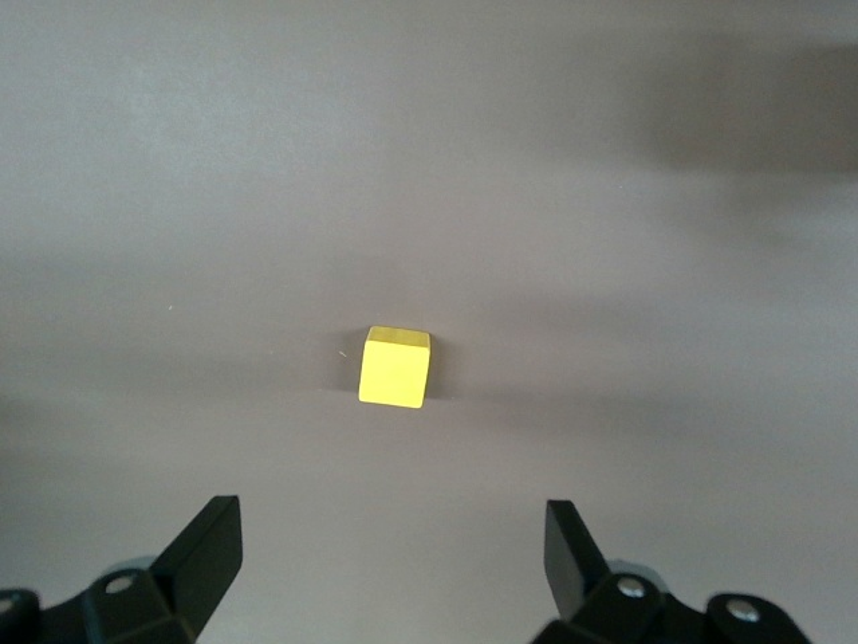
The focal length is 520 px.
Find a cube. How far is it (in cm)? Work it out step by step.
Pixel: (396, 366)
Endpoints: (360, 362), (430, 371)
Apparent size = √((430 − 360)² + (371 − 362)²) = 71 px
Actual size ≈ 5.3 cm
Distance from the camera = focal length × actual size ÷ apparent size = 520 × 5.3 ÷ 71 = 38.8 cm
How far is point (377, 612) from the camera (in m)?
0.504
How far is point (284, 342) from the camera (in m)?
0.440
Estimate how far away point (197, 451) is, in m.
0.465
